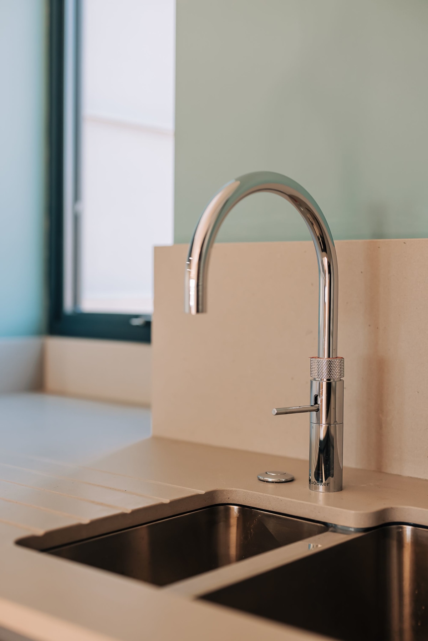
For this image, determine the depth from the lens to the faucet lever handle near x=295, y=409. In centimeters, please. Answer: About 133 centimeters.
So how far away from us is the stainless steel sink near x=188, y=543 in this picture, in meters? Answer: About 1.32 meters.
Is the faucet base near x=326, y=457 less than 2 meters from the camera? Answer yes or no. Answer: Yes.
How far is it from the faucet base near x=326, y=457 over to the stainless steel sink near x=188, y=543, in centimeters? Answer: About 19 centimeters.
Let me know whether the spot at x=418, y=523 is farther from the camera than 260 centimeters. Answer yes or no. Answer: No.
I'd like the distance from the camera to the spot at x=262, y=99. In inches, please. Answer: About 64 inches.
